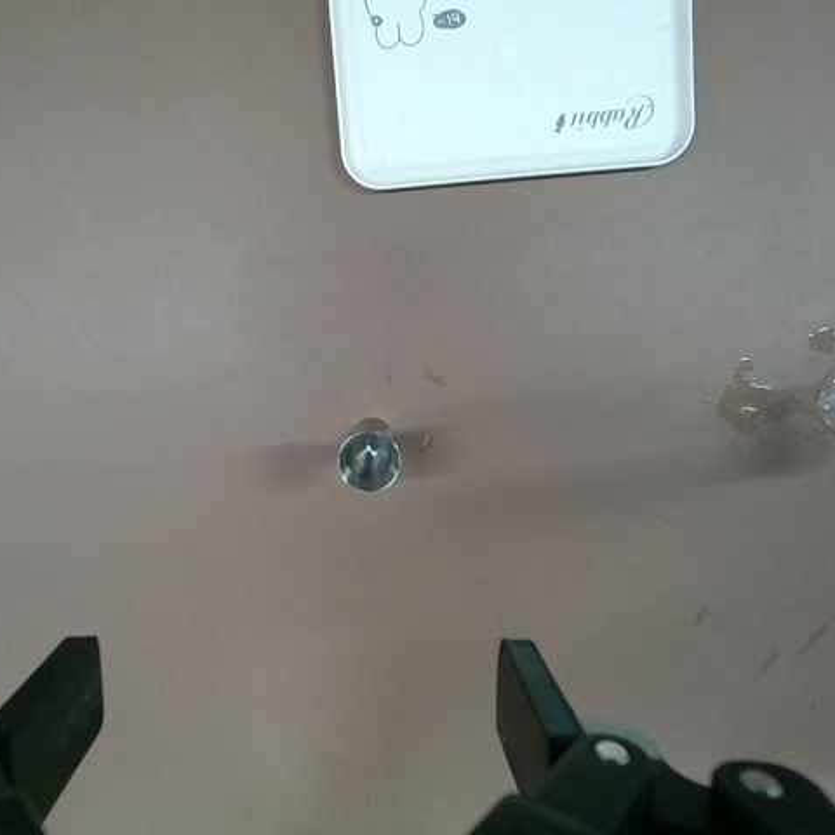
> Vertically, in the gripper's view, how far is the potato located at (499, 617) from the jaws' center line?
no potato in view
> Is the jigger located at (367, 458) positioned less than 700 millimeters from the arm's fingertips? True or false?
true
